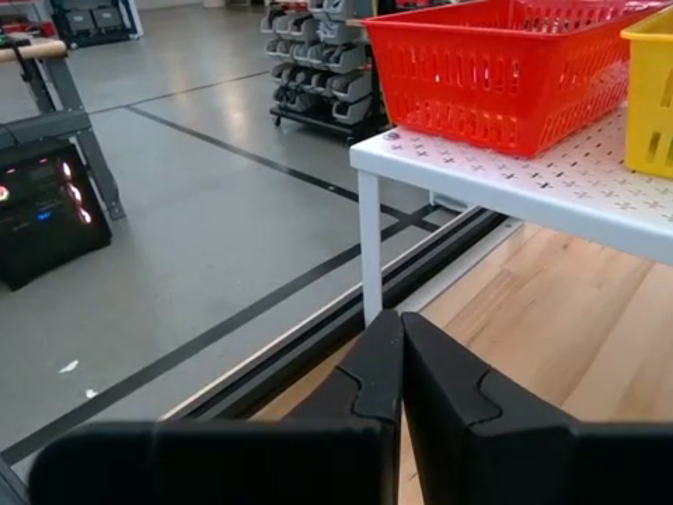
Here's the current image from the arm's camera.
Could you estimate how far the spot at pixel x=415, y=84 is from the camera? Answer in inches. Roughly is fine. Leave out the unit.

9

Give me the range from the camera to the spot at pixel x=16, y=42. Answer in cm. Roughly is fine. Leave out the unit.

208

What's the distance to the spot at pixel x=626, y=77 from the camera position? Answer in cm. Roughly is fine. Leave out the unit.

24

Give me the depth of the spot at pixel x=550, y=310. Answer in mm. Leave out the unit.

323

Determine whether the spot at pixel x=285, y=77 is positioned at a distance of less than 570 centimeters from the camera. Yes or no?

Yes

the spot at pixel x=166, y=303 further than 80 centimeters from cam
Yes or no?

Yes

